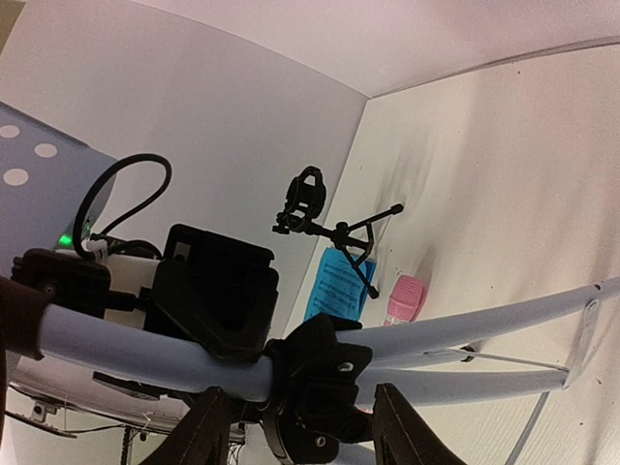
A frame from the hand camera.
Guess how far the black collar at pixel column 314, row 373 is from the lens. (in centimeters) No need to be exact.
around 11 centimeters

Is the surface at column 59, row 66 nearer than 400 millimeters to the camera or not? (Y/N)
N

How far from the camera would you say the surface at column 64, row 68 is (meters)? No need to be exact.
around 0.58 meters

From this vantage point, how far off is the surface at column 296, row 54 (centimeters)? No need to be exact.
around 72 centimeters

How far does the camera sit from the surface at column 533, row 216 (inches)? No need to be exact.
around 13 inches

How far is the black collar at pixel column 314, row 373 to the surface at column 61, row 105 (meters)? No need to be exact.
around 0.82 meters

